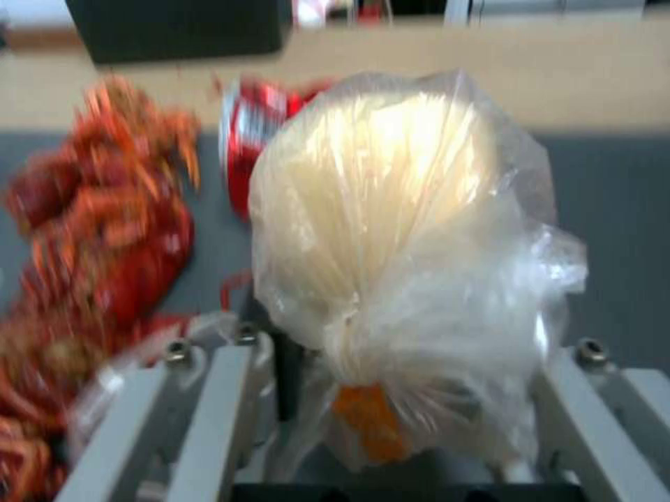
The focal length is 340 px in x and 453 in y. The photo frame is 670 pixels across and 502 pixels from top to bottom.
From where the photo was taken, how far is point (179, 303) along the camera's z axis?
0.166 m

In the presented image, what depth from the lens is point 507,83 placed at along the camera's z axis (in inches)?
12.39

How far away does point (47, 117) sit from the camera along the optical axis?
330mm

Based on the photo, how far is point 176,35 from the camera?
0.362 metres

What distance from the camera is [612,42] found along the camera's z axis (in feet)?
1.171

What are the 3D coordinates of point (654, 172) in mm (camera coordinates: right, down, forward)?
(200, -37, 210)

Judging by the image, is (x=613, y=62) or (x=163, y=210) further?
(x=613, y=62)

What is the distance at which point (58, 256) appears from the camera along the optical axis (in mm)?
152

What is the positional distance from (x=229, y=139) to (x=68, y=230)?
8.3 centimetres

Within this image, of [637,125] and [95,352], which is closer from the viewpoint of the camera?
[95,352]

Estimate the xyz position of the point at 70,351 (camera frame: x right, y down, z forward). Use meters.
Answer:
(-0.098, 0.028, 0.125)

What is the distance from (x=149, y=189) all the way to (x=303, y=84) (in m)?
0.205

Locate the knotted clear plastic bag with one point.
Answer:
[391,231]

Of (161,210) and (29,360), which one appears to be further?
(161,210)

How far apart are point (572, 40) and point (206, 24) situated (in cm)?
39.8

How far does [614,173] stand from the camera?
21.3cm

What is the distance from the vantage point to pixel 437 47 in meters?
0.388

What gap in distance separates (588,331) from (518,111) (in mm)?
178
